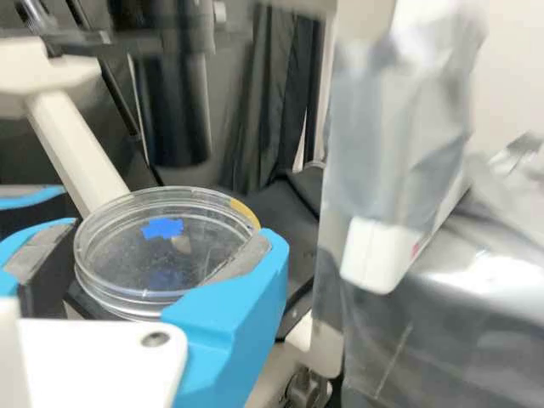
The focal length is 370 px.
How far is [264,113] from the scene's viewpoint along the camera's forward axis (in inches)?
44.16

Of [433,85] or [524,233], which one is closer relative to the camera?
[433,85]

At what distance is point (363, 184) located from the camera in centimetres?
13.1

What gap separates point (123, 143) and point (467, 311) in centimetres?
92.8

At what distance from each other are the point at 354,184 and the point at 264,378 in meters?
0.172

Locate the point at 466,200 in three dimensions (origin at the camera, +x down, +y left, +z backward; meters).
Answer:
(-0.002, -0.092, -0.181)

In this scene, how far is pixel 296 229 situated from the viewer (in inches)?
12.92

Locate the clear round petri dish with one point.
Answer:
(128, 256)

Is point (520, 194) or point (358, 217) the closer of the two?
point (358, 217)

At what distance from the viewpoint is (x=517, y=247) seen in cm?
14.2

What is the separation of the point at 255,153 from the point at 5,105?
33.05 inches

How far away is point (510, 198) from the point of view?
17.8 cm

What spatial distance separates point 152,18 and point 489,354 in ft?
0.730

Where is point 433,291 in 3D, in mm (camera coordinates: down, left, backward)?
(33, -59, -141)

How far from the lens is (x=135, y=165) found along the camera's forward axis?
0.977 m

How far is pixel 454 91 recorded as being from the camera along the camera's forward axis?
11.7 cm

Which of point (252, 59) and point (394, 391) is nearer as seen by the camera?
point (394, 391)

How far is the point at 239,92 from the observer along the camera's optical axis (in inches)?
40.59
